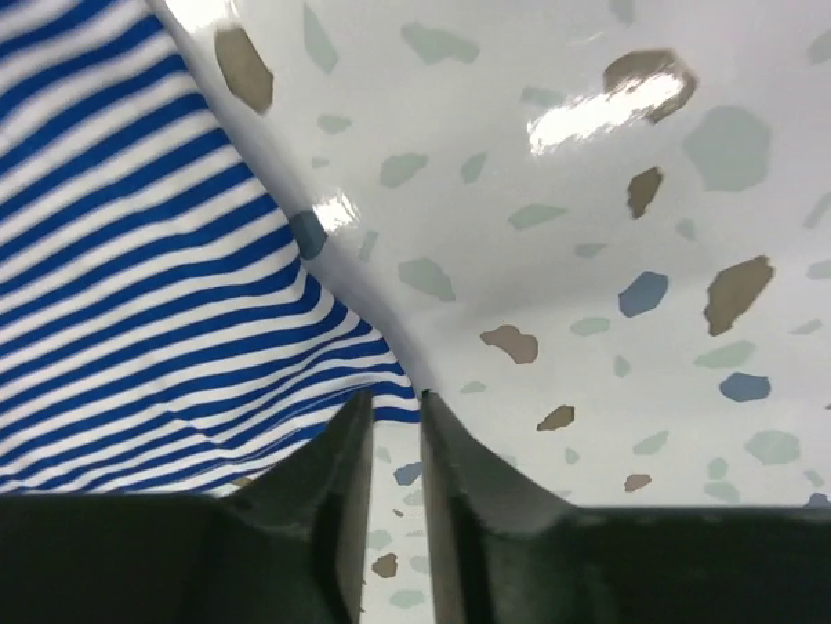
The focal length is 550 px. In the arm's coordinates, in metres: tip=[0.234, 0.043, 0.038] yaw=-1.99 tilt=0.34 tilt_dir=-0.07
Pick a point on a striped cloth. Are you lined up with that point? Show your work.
Striped cloth: at (145, 338)
Spot straight below the gripper: (408, 341)
Offset right in the image ~ -0.092 m
Offset up in the image ~ -0.005 m
Image right, in the arm's axes = (cos(yaw), sin(yaw)) = (cos(-1.99), sin(-1.99)) = (-0.407, -0.913)
Image up, in the arm's axes = (-sin(yaw), cos(yaw)) = (0.913, -0.407)
Move = offset right * image right + offset up * image up = -0.092 * (-0.407, -0.913) + (-0.005) * (0.913, -0.407) = (0.033, 0.086) m
Target = tip + move = (0.234, 0.043) + (0.033, 0.086) = (0.267, 0.129) m
Length of the move = sqrt(0.033**2 + 0.086**2) = 0.092 m
Lined up (within 0.02 m)? 0.092 >= 0.02, so no
